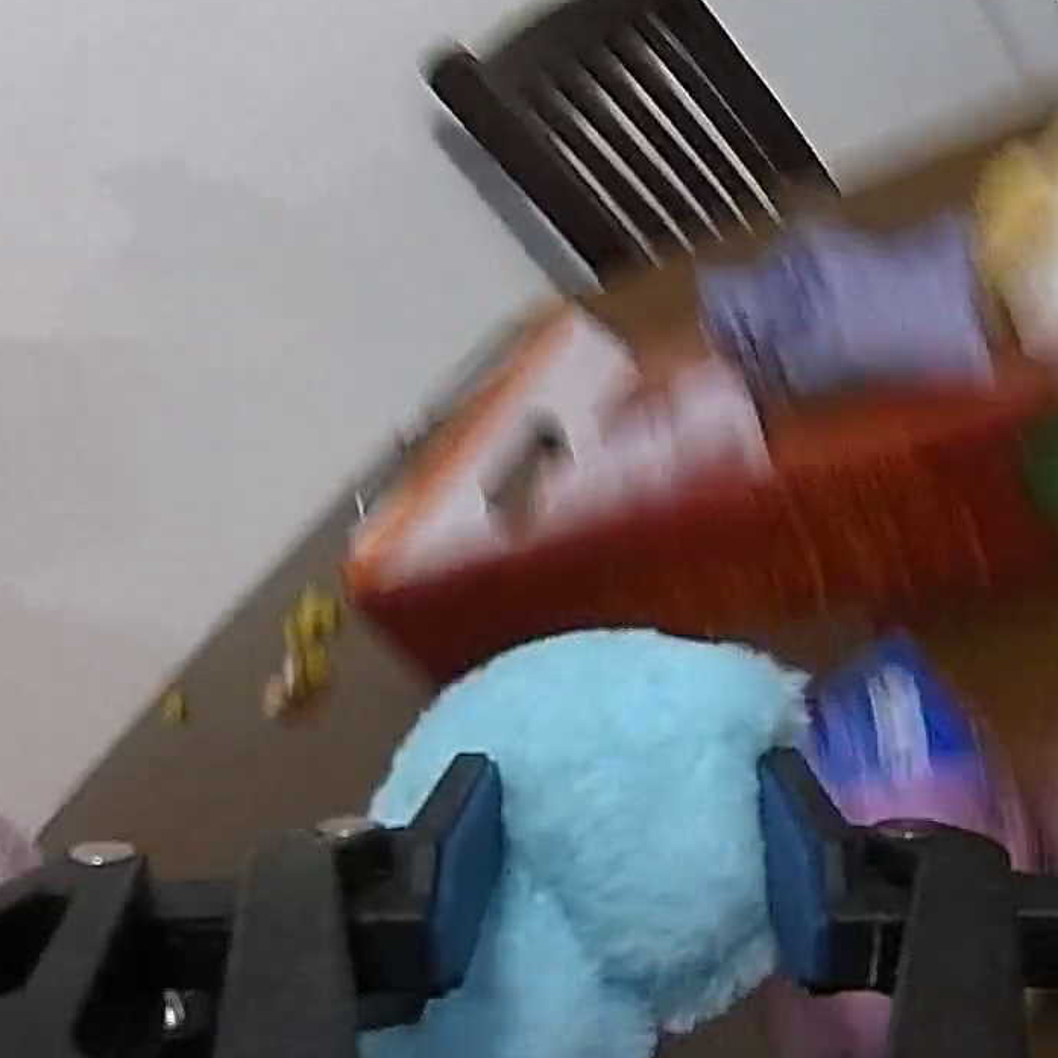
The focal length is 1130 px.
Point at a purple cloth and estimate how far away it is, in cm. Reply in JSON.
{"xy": [837, 307], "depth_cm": 43.9}
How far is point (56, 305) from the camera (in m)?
0.710
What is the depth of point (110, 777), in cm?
65.2
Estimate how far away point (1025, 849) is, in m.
0.185
